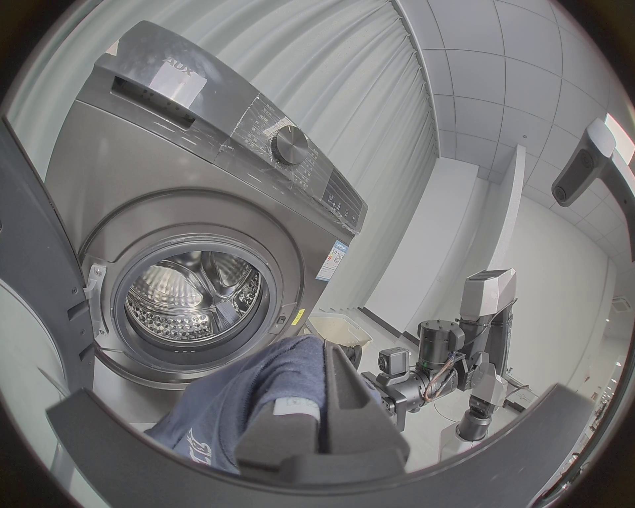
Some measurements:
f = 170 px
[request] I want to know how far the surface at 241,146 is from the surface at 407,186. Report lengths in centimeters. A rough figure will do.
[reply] 214 centimeters or so.
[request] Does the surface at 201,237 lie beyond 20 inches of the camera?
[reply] no
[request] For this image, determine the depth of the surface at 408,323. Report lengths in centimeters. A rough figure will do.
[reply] The surface at 408,323 sits about 210 centimeters away.
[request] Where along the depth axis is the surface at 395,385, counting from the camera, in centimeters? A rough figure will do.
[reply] It's roughly 18 centimeters from the lens.
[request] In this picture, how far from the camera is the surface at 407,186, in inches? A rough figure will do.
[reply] 73 inches from the camera.
